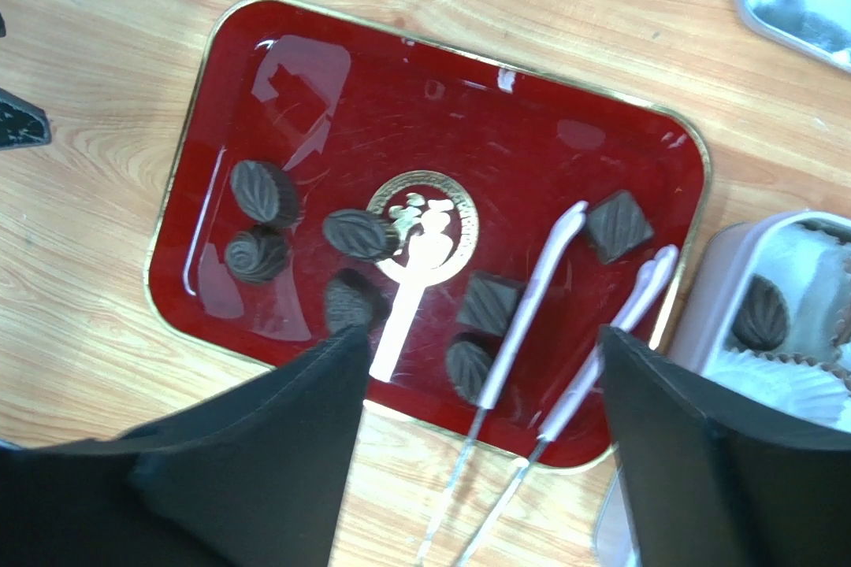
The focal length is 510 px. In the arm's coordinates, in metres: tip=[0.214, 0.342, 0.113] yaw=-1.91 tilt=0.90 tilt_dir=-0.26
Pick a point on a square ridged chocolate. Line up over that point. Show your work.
Square ridged chocolate: pixel (491, 300)
Spot straight below the gripper: (505, 322)
Offset right in the image ≈ -0.006 m
Offset up in the image ≈ 0.011 m
Image right, in the arm's axes = (cos(yaw), sin(yaw)) = (cos(-1.91), sin(-1.91)) = (-0.333, -0.943)
Image up, in the arm's axes = (-sin(yaw), cos(yaw)) = (0.943, -0.333)
Move = offset right * image right + offset up * image up = -0.006 * (-0.333, -0.943) + 0.011 * (0.943, -0.333) = (0.012, 0.002) m
New position = tip + move = (0.214, 0.342) + (0.012, 0.002) = (0.226, 0.344) m
Length of the move = sqrt(0.012^2 + 0.002^2) = 0.012 m
Lined up before moving (within 0.02 m)? 0.012 < 0.02, so yes
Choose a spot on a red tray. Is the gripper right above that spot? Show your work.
Red tray: pixel (337, 99)
Spot straight below the gripper: (505, 322)
Offset right in the image ≈ -0.083 m
Offset up in the image ≈ 0.110 m
Image right, in the arm's axes = (cos(yaw), sin(yaw)) = (cos(-1.91), sin(-1.91)) = (-0.333, -0.943)
Image up, in the arm's axes = (-sin(yaw), cos(yaw)) = (0.943, -0.333)
Move = offset right * image right + offset up * image up = -0.083 * (-0.333, -0.943) + 0.110 * (0.943, -0.333) = (0.131, 0.042) m
New position = tip + move = (0.214, 0.342) + (0.131, 0.042) = (0.345, 0.384) m
Length of the move = sqrt(0.131^2 + 0.042^2) = 0.138 m
Lined up (within 0.02 m)? 0.138 >= 0.02, so no
